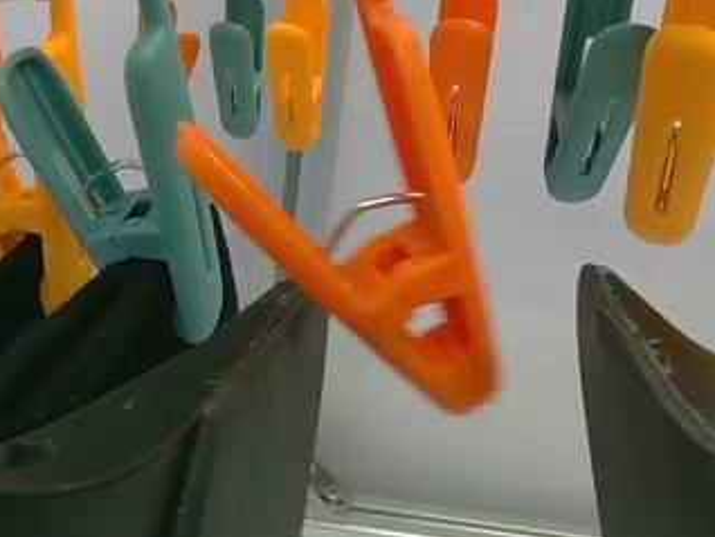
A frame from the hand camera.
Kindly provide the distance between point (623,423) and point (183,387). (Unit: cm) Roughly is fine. 5
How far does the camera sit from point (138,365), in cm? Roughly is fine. 16
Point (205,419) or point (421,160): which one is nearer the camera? point (205,419)
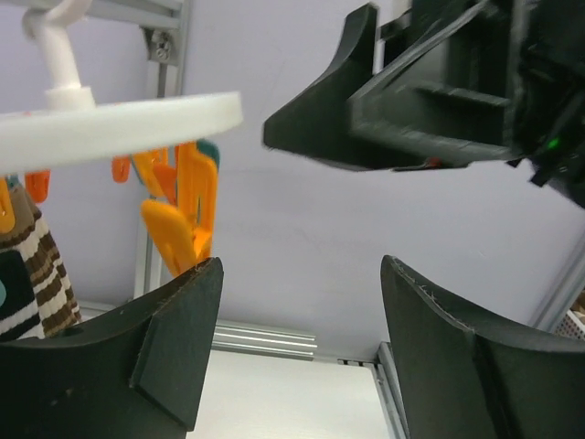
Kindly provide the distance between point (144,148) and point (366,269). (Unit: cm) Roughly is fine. 56
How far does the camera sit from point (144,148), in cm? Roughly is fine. 10
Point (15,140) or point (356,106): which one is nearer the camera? point (15,140)
